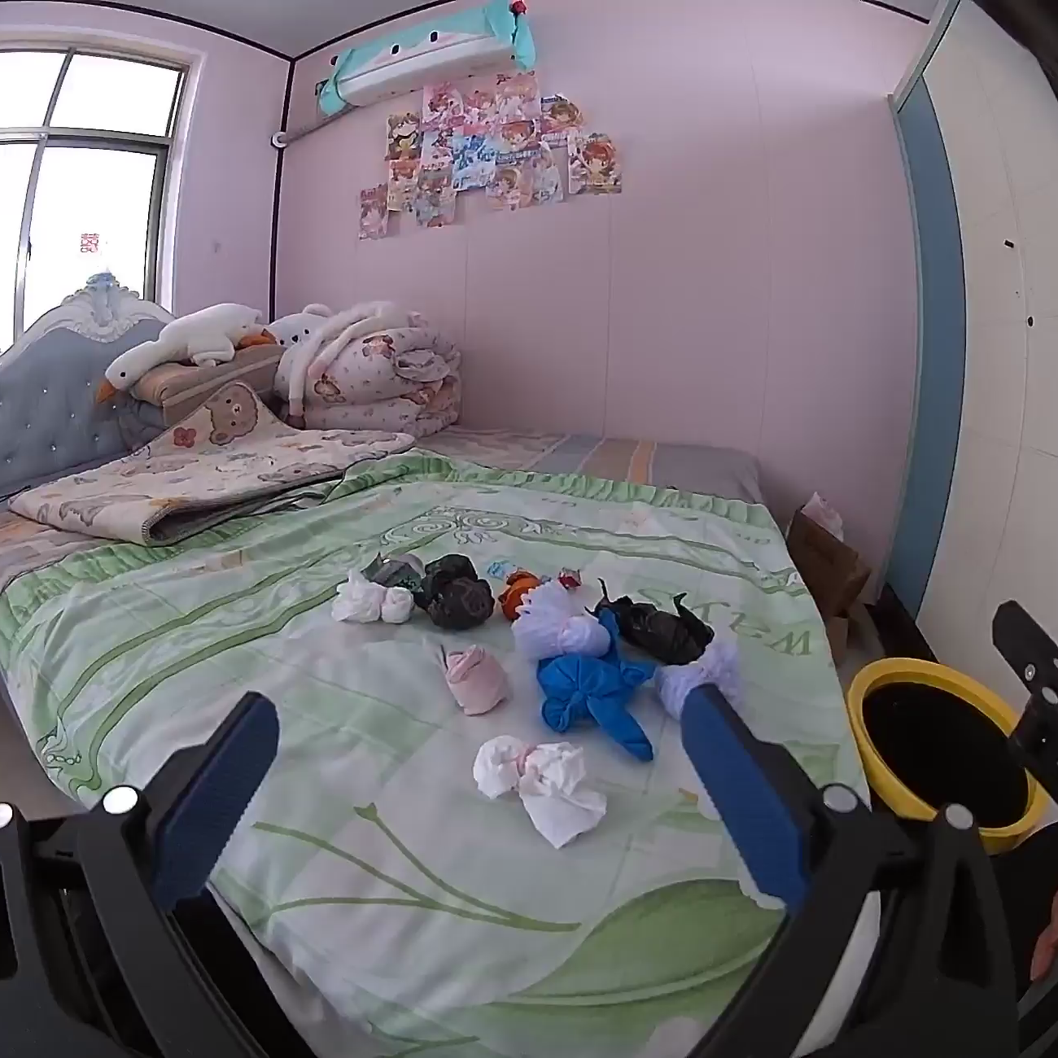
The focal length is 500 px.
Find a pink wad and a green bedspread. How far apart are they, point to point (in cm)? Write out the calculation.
Pink wad: at (475, 680), depth ~ 35.1 cm
Green bedspread: at (168, 652), depth ~ 40.1 cm
Offset in the image plane ~ 29.0 cm
Depth offset = 40.1 - 35.1 = 5.0 cm
Distance = sqrt(offset in the image plane**2 + depth offset**2) = sqrt(29.0**2 + 5.0**2) = 29.4 cm
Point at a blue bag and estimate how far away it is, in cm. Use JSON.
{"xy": [592, 692], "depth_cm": 33.9}
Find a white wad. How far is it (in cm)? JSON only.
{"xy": [543, 784], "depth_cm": 25.3}
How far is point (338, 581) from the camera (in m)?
0.584
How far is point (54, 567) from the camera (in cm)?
56.6
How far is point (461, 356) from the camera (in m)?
1.972
